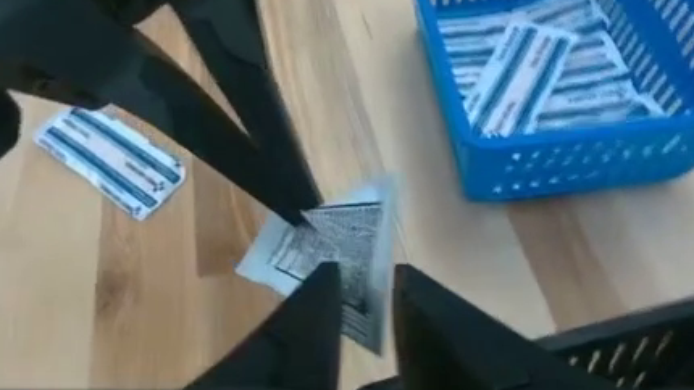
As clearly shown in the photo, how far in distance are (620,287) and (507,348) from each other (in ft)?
0.512

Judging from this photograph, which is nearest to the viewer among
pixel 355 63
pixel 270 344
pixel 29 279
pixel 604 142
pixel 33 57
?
pixel 270 344

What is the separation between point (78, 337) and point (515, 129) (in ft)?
0.670

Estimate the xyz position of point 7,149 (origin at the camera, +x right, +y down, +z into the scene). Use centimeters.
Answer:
(-10.9, -1.5, 16.1)

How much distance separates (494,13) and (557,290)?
0.160 metres

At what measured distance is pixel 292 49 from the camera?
28.8 centimetres

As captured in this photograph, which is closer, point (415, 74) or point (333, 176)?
point (333, 176)

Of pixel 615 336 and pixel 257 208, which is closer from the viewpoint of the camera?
pixel 615 336

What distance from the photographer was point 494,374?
0.207 feet

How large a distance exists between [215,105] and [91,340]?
0.130 m

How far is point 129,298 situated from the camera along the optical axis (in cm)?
21.0

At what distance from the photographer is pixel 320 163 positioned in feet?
0.798

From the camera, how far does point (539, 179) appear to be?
208 millimetres

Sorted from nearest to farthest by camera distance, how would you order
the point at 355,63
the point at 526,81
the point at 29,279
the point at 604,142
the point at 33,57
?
the point at 33,57 < the point at 604,142 < the point at 29,279 < the point at 526,81 < the point at 355,63

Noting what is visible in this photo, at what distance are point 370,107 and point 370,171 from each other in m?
0.039

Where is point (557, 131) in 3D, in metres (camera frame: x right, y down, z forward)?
(0.070, -0.021, 0.179)

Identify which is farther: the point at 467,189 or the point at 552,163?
the point at 467,189

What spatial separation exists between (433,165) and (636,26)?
0.386ft

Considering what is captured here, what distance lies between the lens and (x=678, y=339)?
0.144m

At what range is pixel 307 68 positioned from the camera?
0.279 meters

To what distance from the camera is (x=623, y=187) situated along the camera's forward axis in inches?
8.90

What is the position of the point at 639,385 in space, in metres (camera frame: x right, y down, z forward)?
(0.086, 0.057, 0.159)

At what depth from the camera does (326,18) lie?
0.301m
